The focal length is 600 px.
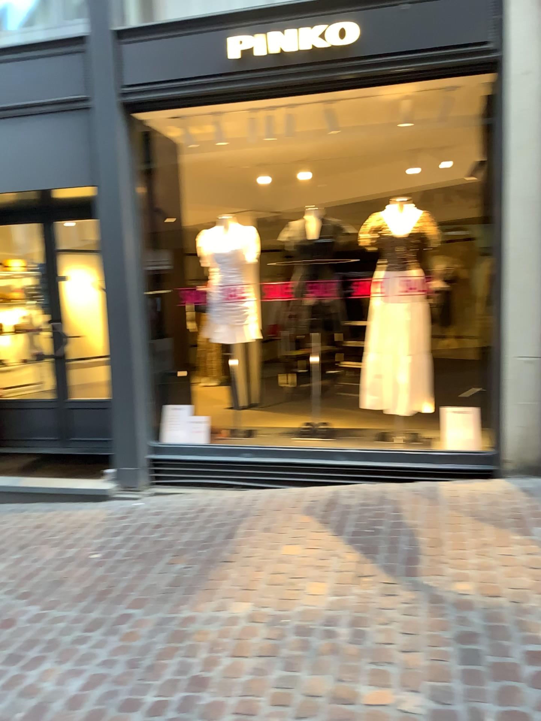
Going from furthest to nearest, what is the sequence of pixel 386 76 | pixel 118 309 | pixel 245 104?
pixel 118 309, pixel 245 104, pixel 386 76

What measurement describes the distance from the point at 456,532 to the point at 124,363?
8.63 feet

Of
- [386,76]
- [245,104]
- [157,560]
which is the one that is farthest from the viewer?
[245,104]

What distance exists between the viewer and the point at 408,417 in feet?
14.5

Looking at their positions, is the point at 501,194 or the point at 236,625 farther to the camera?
the point at 501,194

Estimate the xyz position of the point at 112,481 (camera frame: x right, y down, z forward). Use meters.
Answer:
(-1.18, 0.97, 4.52)

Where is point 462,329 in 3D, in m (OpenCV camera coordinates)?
(1.34, -0.16, 4.17)

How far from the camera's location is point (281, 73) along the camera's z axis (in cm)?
392

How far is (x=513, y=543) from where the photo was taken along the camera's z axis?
9.59 feet

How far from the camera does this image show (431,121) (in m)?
4.46

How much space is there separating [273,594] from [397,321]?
2250mm

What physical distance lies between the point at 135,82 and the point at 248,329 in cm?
191

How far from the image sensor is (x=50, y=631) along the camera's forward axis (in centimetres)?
266

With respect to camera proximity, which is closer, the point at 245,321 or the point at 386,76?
the point at 386,76

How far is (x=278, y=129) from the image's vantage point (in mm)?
4574

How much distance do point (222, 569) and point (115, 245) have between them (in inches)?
96.7

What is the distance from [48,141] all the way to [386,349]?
113 inches

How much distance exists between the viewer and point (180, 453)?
4.47m

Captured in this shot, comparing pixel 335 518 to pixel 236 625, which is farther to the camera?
pixel 335 518

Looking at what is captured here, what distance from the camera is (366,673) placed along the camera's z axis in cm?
209

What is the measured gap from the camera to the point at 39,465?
4.75 m

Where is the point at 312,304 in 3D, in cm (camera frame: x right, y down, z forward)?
(32, -36, 440)

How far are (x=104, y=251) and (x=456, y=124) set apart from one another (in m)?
2.76
